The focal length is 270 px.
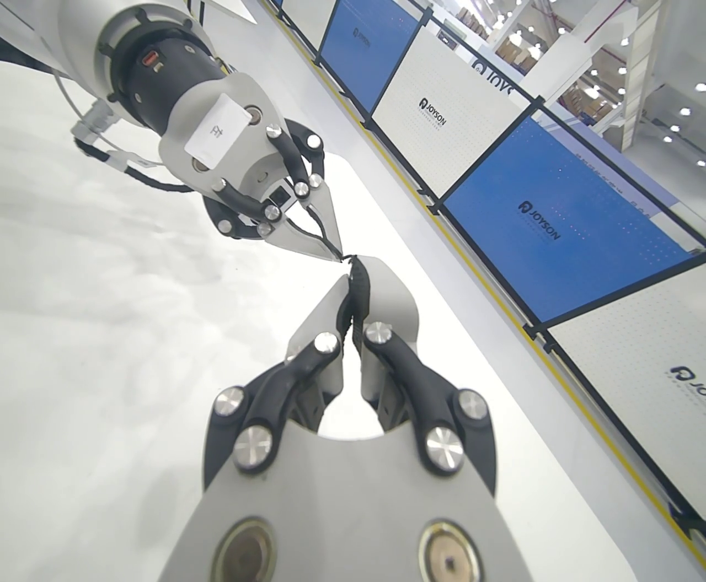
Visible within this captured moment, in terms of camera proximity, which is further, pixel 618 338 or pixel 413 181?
pixel 413 181

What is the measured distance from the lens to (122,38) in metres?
0.124

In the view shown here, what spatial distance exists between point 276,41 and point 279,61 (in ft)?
1.998

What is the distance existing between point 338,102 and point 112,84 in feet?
10.963

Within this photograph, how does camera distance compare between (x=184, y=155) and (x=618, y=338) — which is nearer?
(x=184, y=155)

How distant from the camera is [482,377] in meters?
0.445

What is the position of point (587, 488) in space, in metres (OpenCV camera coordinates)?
(1.261, 1.171, 1.368)

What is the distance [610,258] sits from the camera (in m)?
1.712

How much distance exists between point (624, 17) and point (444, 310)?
5.271 metres

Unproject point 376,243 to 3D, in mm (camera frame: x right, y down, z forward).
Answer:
(40, -71, 520)

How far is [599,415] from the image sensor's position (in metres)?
1.801

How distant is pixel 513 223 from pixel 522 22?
400.7 centimetres

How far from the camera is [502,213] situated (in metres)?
2.136

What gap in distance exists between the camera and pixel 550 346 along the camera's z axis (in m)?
2.041

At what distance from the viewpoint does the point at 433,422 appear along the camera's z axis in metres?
0.064

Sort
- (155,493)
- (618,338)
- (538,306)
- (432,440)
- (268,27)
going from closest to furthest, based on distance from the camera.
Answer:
(432,440) < (155,493) < (618,338) < (538,306) < (268,27)

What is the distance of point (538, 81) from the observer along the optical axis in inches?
129.03

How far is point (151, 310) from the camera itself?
23.6 centimetres

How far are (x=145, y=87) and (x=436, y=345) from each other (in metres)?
0.452

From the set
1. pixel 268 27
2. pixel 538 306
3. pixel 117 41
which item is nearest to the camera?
pixel 117 41

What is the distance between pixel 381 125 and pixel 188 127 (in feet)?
10.355

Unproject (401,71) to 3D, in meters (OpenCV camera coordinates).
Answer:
(0.441, -2.114, 2.547)

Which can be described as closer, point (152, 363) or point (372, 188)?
point (152, 363)
